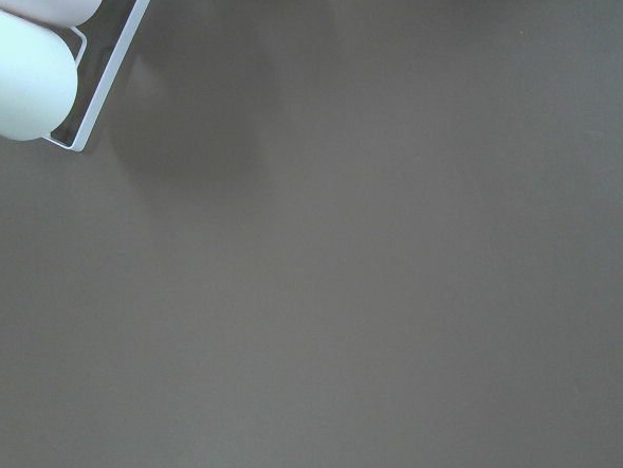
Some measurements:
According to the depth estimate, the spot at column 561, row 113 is 356 millimeters from the camera.
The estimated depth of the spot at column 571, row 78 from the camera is 355 millimeters.
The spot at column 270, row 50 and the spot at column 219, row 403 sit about 280 millimeters from each other.
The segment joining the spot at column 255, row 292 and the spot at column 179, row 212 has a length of 88 millimeters.
